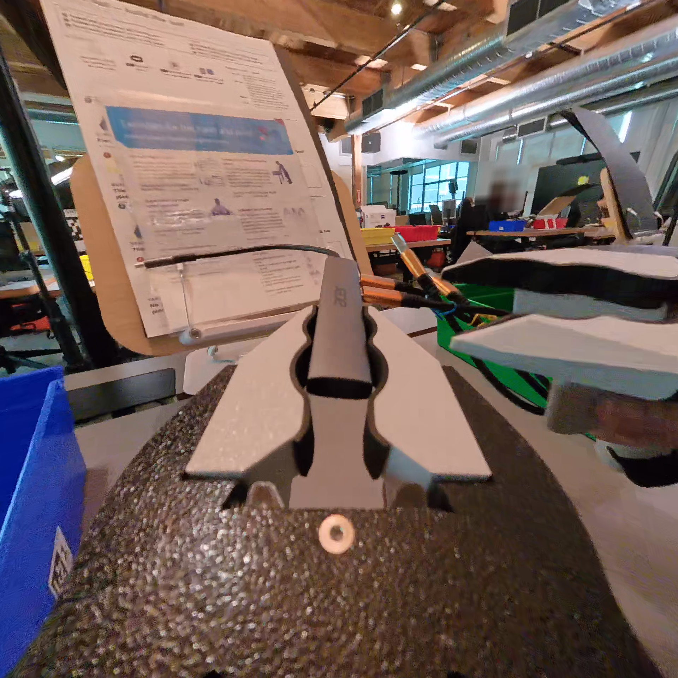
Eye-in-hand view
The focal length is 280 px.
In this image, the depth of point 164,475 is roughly 6.3 centimetres.
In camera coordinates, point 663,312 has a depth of 13.0 centimetres.
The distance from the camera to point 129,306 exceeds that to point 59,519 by 11.7 centimetres.
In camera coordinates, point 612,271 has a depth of 12.7 centimetres.
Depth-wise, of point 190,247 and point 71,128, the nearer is point 190,247.
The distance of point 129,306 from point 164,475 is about 29.9 centimetres.
